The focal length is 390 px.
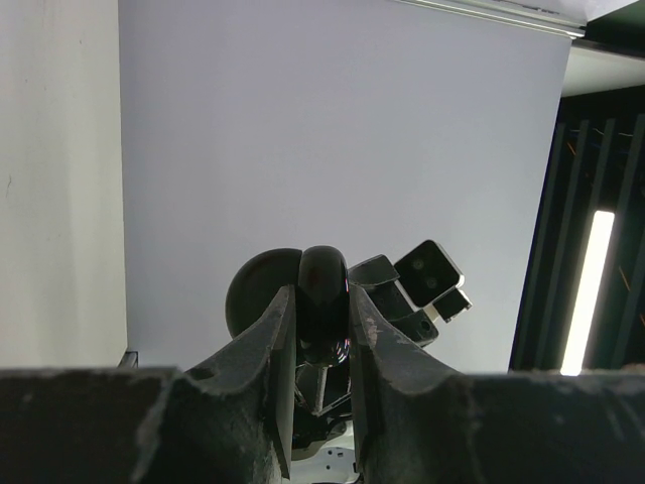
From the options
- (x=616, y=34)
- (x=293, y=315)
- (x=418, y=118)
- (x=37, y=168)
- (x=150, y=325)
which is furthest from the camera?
(x=616, y=34)

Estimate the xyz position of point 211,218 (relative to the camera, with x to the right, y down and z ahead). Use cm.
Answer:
(-22.6, -4.4, 75.5)

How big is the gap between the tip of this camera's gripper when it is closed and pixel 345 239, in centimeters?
69.2

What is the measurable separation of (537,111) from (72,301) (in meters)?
0.98

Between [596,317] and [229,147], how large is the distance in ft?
7.31

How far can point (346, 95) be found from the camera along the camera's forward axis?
0.78 m

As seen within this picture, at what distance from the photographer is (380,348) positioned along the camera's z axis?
88mm

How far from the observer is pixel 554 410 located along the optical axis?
0.03m

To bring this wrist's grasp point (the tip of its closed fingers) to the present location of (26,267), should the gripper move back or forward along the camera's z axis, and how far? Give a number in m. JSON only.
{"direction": "forward", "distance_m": 0.172}

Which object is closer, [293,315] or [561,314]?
[293,315]

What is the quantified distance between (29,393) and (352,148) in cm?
80.0

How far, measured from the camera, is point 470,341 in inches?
39.03

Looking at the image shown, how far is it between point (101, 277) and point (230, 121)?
1.174ft

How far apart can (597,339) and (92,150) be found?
8.342 feet

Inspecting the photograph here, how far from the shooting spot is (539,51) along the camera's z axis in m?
0.88

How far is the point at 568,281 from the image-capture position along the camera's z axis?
96.29 inches

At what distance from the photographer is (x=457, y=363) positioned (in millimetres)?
995

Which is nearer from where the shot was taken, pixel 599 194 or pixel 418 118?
pixel 418 118

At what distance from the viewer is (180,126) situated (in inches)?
27.80

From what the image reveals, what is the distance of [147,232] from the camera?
28.67 inches

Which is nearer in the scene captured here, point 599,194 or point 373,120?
point 373,120

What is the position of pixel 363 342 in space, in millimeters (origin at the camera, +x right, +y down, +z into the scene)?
(8, 24, 92)

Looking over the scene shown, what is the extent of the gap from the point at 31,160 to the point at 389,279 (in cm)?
31.0

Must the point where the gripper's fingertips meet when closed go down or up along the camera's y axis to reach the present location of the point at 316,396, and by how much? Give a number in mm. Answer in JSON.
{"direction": "down", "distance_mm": 62}

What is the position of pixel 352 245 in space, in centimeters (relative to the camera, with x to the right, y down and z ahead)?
(5.0, 0.9, 84.8)

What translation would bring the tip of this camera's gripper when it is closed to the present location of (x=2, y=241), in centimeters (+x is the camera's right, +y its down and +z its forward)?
(-23.5, -1.9, 13.4)

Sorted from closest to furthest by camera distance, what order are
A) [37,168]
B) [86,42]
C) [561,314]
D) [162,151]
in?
[37,168], [86,42], [162,151], [561,314]
